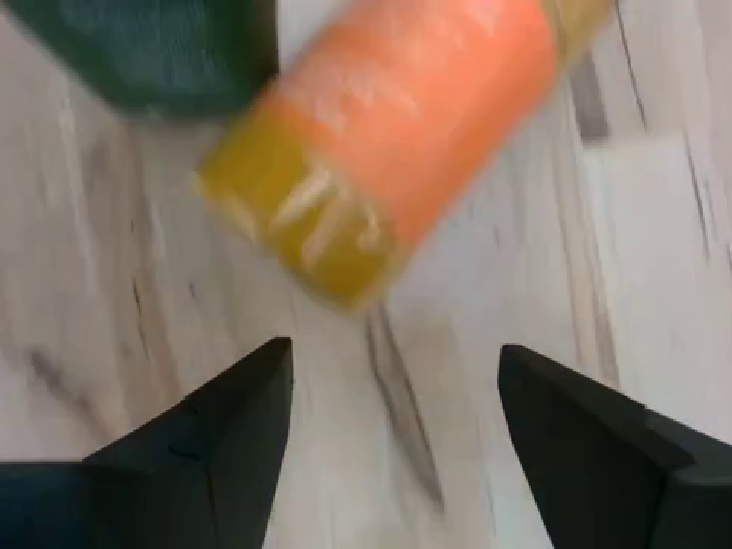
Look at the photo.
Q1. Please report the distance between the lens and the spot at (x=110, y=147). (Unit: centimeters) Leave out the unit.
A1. 12.3

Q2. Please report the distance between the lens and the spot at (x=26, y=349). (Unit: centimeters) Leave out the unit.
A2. 11.9

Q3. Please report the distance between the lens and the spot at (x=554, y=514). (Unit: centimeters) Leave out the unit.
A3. 8.5

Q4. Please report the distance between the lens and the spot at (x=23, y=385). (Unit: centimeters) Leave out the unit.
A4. 11.9

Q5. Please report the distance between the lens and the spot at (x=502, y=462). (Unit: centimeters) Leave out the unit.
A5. 13.8

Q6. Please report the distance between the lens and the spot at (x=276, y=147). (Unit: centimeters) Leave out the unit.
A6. 8.8

